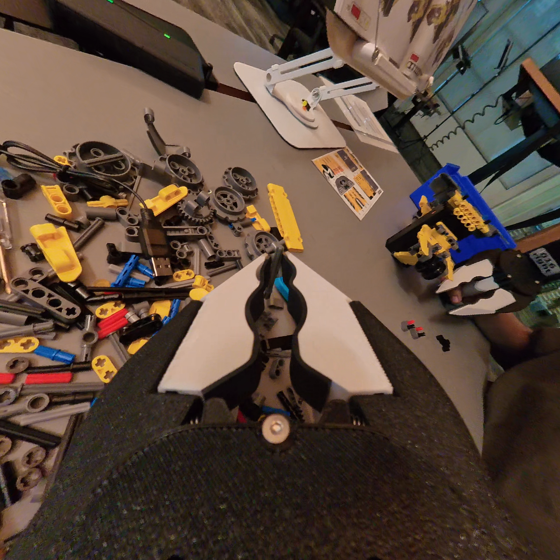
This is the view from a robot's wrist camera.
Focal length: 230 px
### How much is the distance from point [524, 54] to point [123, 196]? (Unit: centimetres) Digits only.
755.8

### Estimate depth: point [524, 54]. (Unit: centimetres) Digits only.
439.2

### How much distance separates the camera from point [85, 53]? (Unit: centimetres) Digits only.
21.1

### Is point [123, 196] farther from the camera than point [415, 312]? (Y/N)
N.

